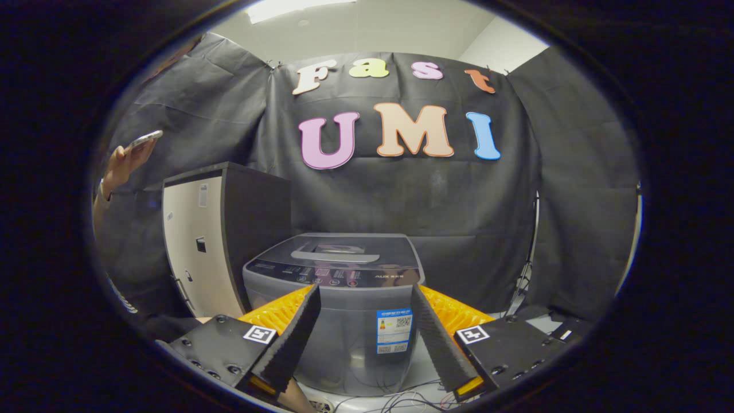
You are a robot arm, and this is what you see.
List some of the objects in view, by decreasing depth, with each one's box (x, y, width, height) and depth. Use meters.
1. colorful decorative letter: [299, 112, 61, 57], 0.778 m
2. black curtain: [251, 53, 288, 259], 0.719 m
3. colorful decorative letter: [374, 103, 80, 54], 0.691 m
4. colorful decorative letter: [466, 112, 35, 47], 0.679 m
5. gray washing machine: [243, 233, 181, 163], 0.293 m

